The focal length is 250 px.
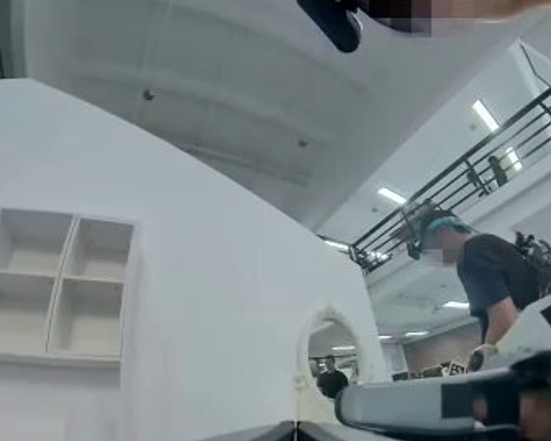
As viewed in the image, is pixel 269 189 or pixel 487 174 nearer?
pixel 487 174

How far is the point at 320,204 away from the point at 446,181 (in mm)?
2974

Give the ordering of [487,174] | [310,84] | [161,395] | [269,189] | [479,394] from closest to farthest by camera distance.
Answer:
1. [479,394]
2. [161,395]
3. [487,174]
4. [310,84]
5. [269,189]

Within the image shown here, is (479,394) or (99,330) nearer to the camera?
(479,394)

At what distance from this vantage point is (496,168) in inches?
122.91

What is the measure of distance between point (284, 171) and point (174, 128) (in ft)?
8.693

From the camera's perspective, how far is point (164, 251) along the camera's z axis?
130.7 cm

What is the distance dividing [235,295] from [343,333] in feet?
2.677

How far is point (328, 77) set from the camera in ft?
15.449

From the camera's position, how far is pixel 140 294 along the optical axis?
1.097 meters

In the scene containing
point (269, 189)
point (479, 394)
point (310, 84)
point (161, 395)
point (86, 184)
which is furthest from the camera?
point (269, 189)

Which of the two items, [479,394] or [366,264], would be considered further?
[366,264]

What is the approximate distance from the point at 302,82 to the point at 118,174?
4.313 m

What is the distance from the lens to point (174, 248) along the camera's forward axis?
1.351m

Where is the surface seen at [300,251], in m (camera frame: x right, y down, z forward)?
(0.188, 0.226, 1.825)

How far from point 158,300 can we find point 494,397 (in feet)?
4.225

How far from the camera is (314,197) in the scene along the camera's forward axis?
6365 millimetres

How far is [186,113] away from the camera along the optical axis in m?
4.953

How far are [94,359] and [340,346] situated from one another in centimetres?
140.4

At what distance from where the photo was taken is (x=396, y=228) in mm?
4510

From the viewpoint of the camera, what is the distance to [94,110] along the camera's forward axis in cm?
176.3

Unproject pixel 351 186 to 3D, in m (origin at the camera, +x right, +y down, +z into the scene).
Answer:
(1.651, -0.801, 5.440)

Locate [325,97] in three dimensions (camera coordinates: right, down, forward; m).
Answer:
(0.954, -2.511, 4.975)
